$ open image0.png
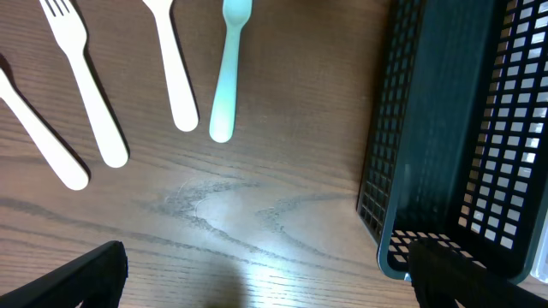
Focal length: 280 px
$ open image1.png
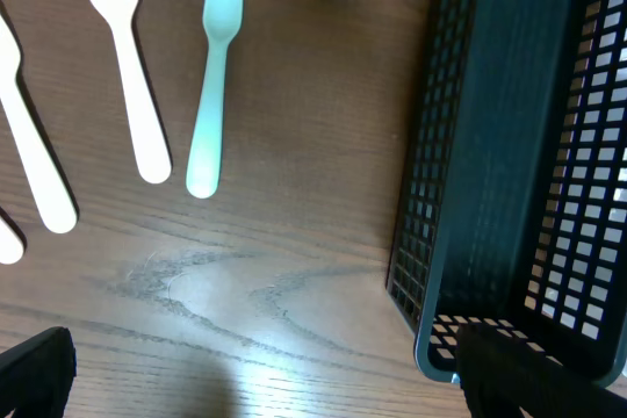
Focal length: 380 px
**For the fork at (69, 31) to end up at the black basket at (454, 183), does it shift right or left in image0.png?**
right

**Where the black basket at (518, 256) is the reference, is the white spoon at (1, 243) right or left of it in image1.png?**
left

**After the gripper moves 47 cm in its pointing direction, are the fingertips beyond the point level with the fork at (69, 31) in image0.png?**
yep

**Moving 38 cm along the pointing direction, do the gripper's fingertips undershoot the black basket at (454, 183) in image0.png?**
nope

